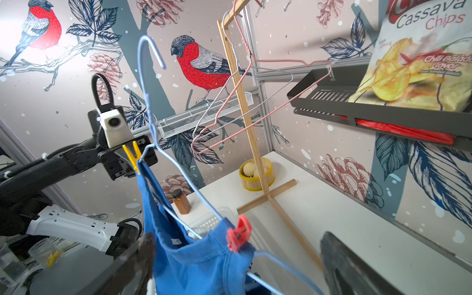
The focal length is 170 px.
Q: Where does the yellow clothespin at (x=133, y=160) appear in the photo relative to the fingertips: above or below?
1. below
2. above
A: 2
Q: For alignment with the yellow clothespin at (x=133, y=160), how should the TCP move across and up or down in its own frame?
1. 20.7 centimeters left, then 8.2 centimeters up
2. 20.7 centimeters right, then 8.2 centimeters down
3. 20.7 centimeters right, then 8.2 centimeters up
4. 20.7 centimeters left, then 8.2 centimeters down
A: 4
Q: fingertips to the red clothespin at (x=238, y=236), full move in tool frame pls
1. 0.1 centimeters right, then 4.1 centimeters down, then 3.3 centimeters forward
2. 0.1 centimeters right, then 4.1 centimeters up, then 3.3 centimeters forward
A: 1
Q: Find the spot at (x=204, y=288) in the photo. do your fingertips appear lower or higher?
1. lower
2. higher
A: 2
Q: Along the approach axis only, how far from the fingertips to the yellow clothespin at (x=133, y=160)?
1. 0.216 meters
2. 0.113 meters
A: 1
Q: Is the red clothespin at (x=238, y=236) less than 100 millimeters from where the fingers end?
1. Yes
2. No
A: 1
